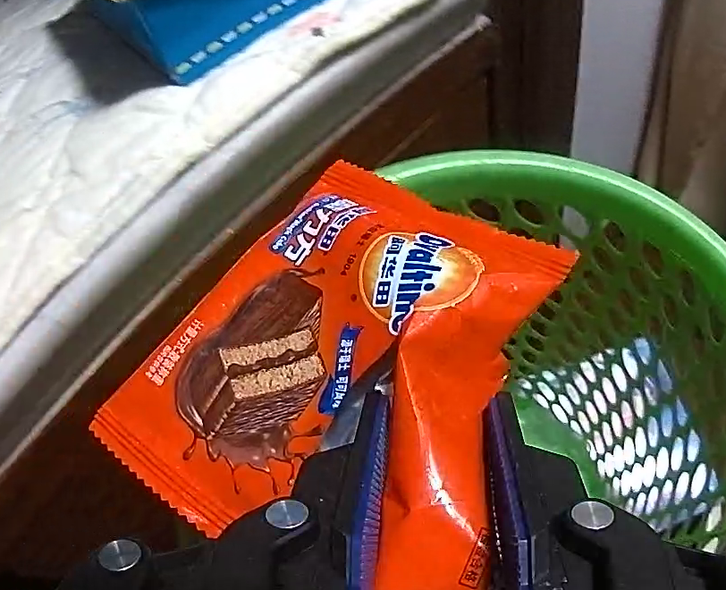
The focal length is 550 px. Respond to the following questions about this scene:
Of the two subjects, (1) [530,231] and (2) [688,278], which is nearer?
(2) [688,278]

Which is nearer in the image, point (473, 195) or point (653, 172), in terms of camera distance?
point (473, 195)

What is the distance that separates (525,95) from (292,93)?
191 mm

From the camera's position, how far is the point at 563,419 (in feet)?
1.328

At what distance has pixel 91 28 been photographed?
1.095ft

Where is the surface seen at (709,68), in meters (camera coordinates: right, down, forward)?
(0.391, -0.260, 0.501)

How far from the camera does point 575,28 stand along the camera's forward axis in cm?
33.1

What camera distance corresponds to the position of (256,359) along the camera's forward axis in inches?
5.43

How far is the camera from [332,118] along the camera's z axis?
9.87 inches

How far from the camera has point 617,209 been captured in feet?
0.811

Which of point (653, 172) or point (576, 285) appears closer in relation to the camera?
point (576, 285)

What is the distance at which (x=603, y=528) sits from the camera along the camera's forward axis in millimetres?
71

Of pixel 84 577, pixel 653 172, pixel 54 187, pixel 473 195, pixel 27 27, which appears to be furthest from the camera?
pixel 653 172

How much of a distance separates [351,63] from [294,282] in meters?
0.140

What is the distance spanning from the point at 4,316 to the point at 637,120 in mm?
740

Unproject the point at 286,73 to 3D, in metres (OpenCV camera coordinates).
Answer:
(-0.036, -0.097, 0.230)

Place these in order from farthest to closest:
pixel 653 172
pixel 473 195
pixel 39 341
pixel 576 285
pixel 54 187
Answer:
pixel 653 172 > pixel 576 285 > pixel 473 195 > pixel 54 187 > pixel 39 341

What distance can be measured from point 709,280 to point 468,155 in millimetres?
133

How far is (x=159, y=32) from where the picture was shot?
0.216m

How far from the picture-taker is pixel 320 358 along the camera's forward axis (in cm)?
13.3

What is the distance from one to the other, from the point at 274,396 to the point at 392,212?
0.058 m

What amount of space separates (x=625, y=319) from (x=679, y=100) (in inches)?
18.20

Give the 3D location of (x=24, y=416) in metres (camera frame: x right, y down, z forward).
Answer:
(-0.145, 0.052, 0.198)
